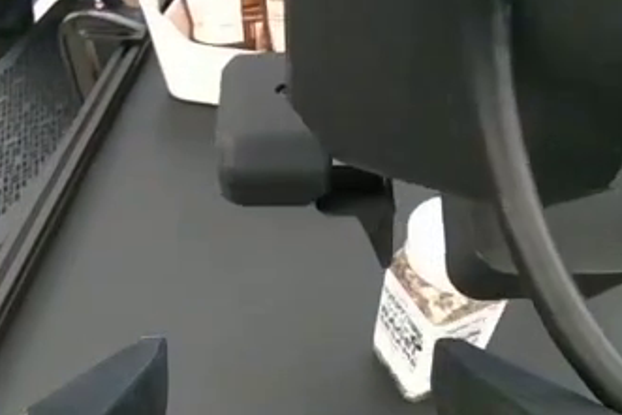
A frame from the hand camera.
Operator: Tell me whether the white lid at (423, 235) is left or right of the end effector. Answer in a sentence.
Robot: To reach the white lid at (423, 235), the hand has to go right.
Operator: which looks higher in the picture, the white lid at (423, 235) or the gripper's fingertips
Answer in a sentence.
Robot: The white lid at (423, 235) is higher in the picture.
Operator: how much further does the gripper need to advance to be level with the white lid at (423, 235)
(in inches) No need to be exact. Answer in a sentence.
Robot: The axial distance from the jaws to the white lid at (423, 235) is 6 inches.
